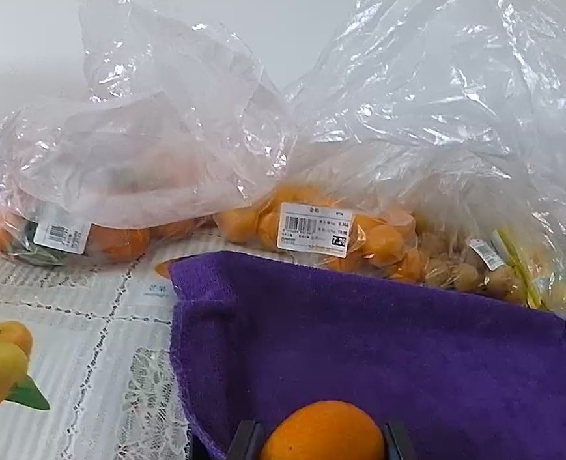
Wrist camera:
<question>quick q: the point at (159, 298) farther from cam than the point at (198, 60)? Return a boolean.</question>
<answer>true</answer>
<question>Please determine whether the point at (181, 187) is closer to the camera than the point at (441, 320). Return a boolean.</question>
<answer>true</answer>
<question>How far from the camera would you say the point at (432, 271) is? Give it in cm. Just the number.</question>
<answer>31.3</answer>
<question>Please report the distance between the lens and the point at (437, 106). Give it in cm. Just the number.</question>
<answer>16.0</answer>
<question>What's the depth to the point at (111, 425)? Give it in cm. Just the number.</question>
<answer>16.5</answer>
